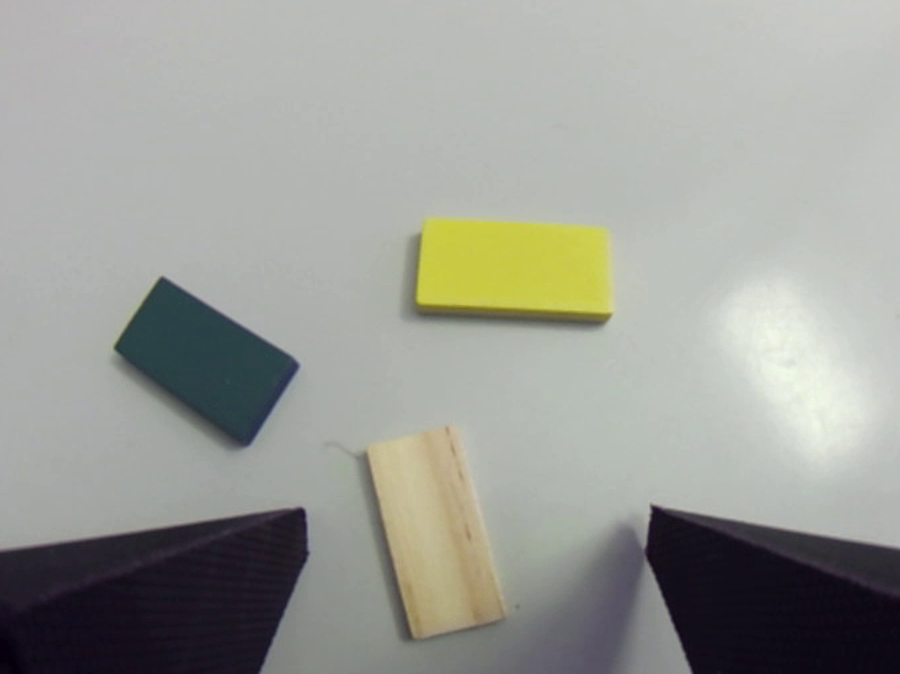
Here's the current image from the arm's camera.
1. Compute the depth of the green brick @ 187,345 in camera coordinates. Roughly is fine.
~12 cm
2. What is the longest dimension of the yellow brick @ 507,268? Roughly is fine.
~4 cm
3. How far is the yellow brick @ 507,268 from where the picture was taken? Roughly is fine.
~13 cm
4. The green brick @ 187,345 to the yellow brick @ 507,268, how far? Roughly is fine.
~7 cm
